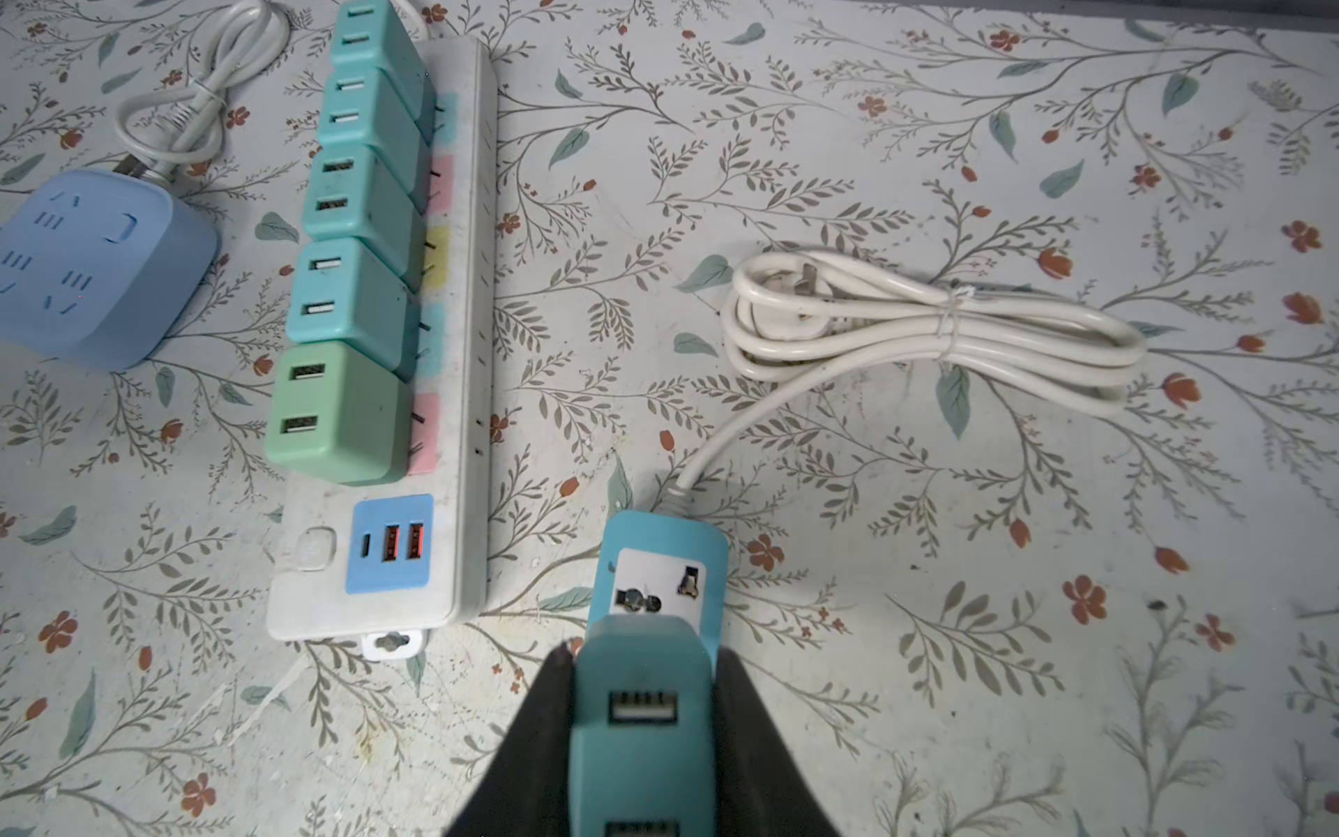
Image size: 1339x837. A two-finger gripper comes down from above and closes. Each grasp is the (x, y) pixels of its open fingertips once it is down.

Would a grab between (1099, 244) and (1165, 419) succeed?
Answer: No

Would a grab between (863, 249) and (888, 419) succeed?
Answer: Yes

